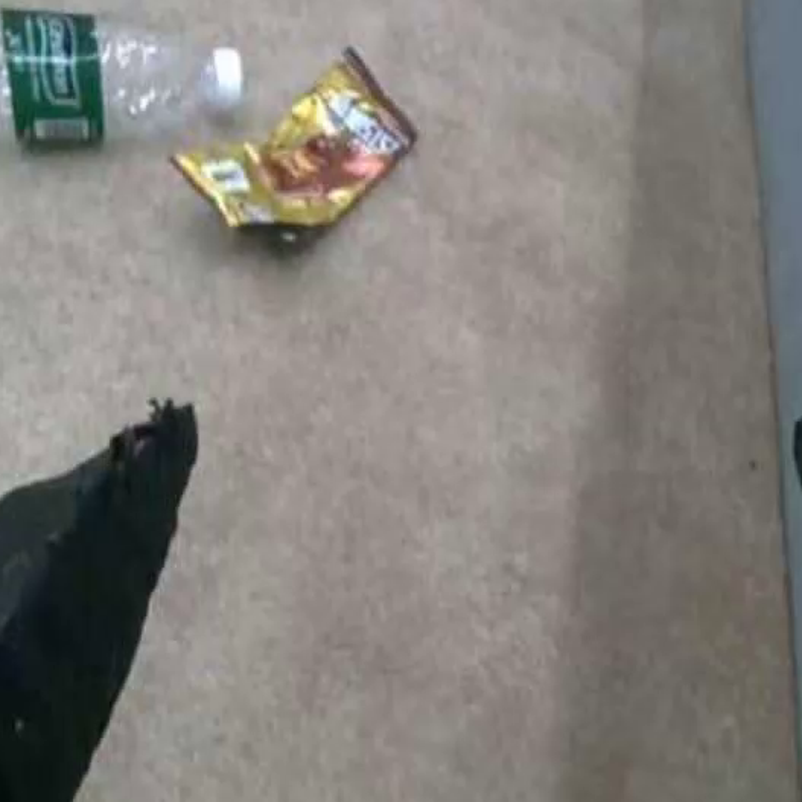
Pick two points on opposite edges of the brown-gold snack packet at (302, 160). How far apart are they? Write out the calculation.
Physical size ~ 7.7 cm
Endpoints: (280, 123), (338, 217)
Size in pixels = sqrt((338 - 280)**2 + (217 - 123)**2) = 110 px
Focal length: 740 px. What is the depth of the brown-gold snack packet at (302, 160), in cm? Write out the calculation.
Distance = focal length * physical size / size in pixels = 740 * 7.7 / 110 = 51.8 cm
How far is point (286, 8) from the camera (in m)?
0.66
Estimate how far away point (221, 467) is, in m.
0.40
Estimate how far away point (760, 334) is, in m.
0.57
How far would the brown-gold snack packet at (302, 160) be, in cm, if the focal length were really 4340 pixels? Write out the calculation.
Distance = focal length * physical size / size in pixels = 4340 * 7.7 / 110 = 303.8 cm
